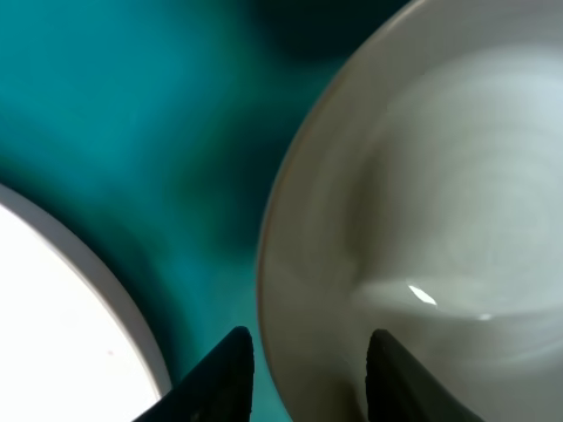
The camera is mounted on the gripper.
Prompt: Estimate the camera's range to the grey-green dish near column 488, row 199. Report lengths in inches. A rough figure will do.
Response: 4

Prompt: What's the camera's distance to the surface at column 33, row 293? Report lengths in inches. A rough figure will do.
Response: 5

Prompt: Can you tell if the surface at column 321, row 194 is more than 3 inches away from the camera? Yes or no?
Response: Yes

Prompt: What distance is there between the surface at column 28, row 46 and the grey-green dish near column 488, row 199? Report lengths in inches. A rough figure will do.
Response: 5

